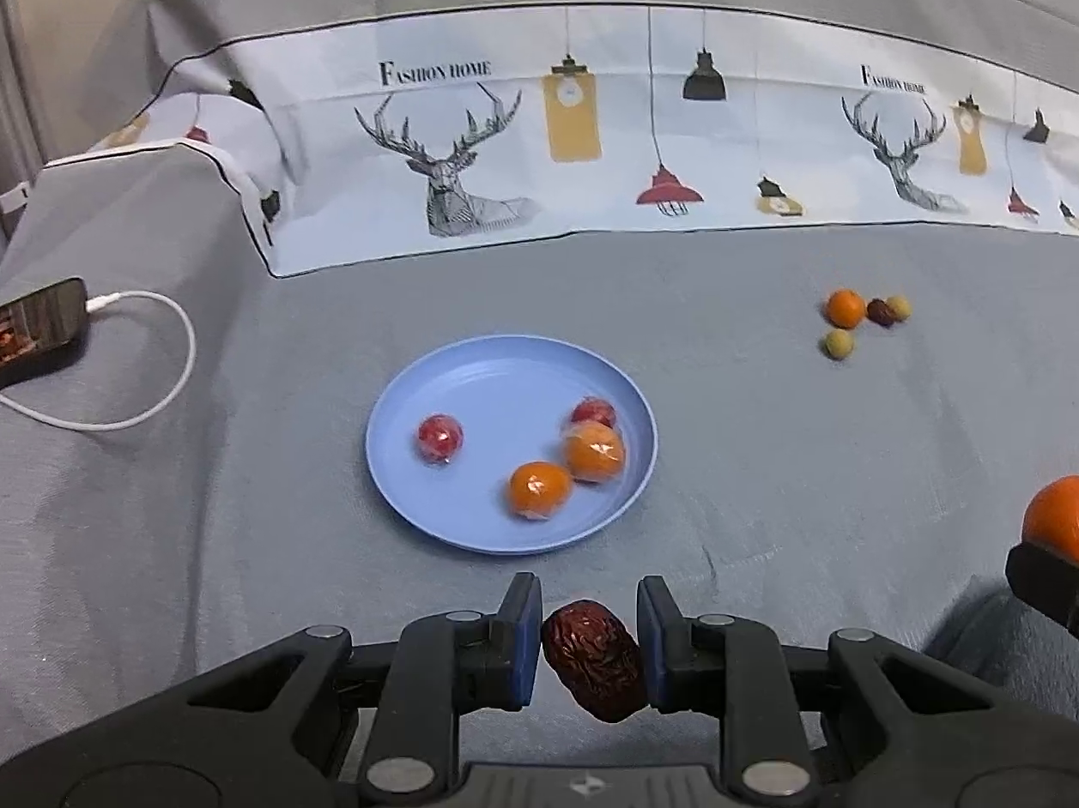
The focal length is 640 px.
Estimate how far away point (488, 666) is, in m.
0.097
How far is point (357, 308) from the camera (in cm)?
54.5
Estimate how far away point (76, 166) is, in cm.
39.1
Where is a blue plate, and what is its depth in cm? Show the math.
Location: (513, 391)
Edges: (366, 445), (657, 445)
Apparent size = 657 - 366 = 291 px
Physical size ≈ 19.6 cm
Depth = focal length · physical size / apparent size = 640 · 19.6 / 291 = 43.1 cm
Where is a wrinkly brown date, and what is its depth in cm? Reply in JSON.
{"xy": [590, 650], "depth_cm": 12.5}
